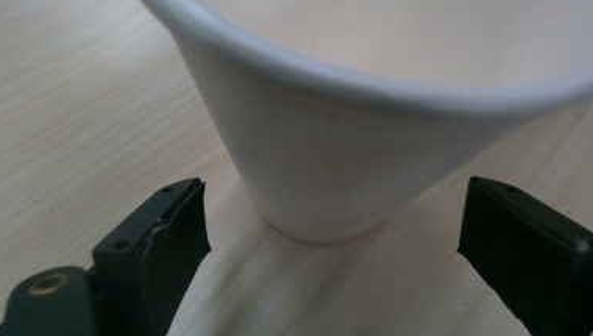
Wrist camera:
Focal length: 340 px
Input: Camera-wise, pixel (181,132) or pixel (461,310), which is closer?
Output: Pixel (461,310) is in front.
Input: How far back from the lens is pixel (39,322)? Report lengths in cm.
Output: Around 5.3 cm.
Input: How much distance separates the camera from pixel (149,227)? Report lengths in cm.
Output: Around 7.2 cm.
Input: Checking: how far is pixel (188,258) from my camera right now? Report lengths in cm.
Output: Roughly 8.8 cm.
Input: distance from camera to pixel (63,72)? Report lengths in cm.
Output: 16.7 cm from the camera.
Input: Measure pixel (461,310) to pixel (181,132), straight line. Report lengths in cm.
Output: Just about 13.9 cm.
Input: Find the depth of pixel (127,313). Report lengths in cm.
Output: The camera is 6.7 cm from pixel (127,313).
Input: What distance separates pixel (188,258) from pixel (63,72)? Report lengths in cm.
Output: approx 13.6 cm
